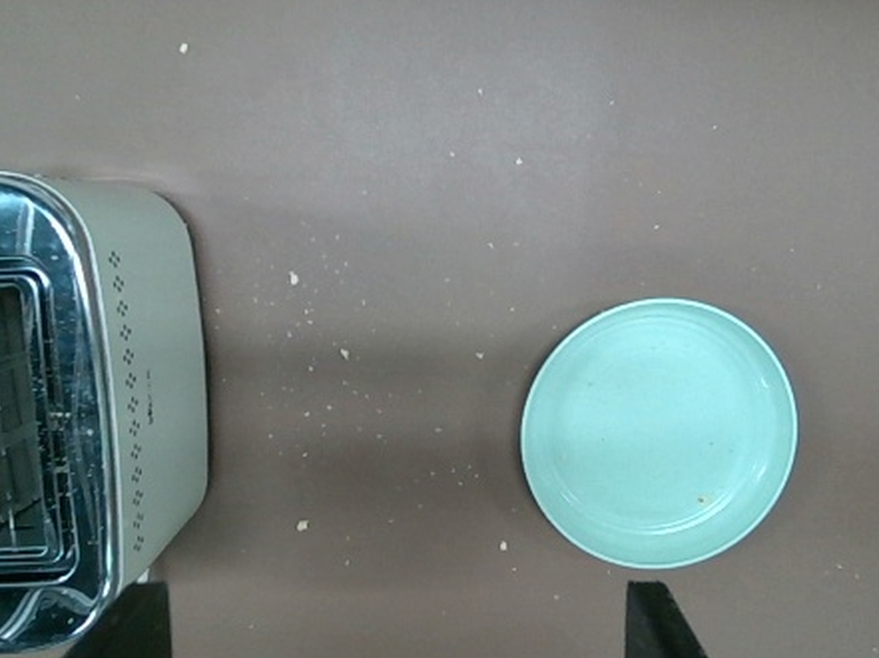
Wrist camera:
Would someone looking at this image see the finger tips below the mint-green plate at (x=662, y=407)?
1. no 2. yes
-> 2
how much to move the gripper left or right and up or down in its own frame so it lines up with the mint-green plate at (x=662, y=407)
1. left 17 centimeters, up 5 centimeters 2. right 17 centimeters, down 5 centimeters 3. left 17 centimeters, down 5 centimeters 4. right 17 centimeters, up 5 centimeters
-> 2
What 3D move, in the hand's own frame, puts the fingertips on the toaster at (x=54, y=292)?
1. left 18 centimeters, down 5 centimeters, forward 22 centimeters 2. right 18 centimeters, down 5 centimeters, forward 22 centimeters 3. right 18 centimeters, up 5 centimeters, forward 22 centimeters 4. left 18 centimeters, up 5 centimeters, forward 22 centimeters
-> 4
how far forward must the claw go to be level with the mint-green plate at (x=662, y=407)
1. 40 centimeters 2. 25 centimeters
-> 1
